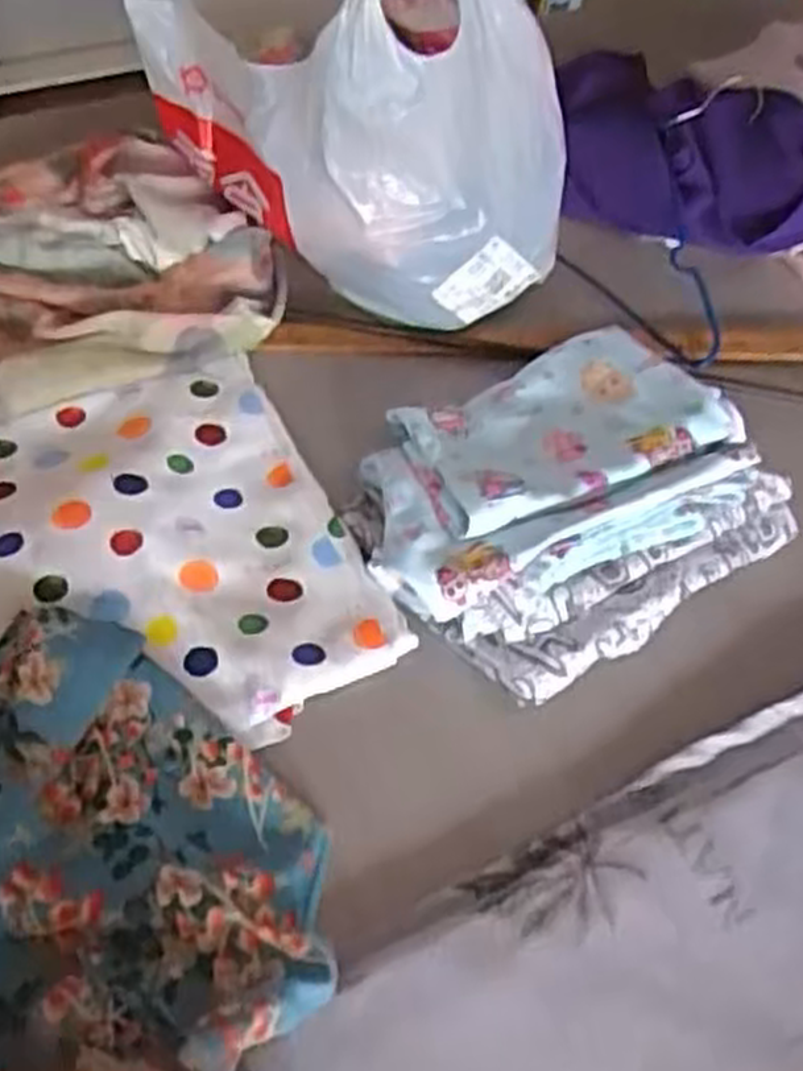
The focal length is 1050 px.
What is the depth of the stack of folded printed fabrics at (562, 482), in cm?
63.5
